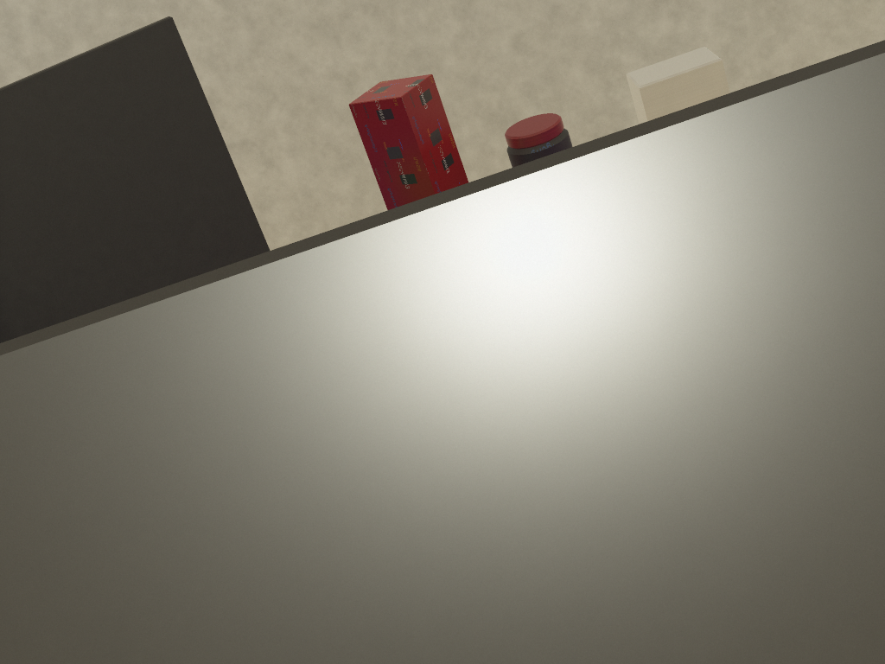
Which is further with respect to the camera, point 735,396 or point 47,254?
point 47,254

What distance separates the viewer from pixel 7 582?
77.1 centimetres

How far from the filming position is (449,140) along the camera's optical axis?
1424 mm

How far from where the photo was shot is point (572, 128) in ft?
11.822

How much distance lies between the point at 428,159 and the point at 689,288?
27.64 inches

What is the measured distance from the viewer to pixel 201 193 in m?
1.036

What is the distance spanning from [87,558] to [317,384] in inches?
7.19

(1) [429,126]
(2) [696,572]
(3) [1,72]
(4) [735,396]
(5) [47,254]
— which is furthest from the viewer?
(3) [1,72]

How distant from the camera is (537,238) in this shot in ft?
2.319

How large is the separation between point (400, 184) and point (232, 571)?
718 mm

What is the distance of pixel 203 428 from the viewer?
738 mm

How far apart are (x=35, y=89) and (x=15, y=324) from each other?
0.183 metres

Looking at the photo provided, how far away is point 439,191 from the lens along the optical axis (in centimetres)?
140.9

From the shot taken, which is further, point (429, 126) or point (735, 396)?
point (429, 126)

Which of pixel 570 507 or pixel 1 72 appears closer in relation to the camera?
pixel 570 507

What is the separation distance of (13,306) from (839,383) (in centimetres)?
61.9

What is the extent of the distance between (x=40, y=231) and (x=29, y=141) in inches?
2.75

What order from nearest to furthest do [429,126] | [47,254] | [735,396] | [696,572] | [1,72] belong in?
1. [735,396]
2. [696,572]
3. [47,254]
4. [429,126]
5. [1,72]

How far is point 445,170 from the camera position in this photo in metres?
1.417

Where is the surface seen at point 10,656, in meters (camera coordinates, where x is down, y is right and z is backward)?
(0.204, -0.272, -0.794)

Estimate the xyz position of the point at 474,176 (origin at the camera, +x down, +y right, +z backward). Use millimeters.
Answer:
(-456, 93, -3711)

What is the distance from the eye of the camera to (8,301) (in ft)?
3.223

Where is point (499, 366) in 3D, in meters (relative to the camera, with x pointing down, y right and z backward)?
(0.020, 0.033, -0.738)
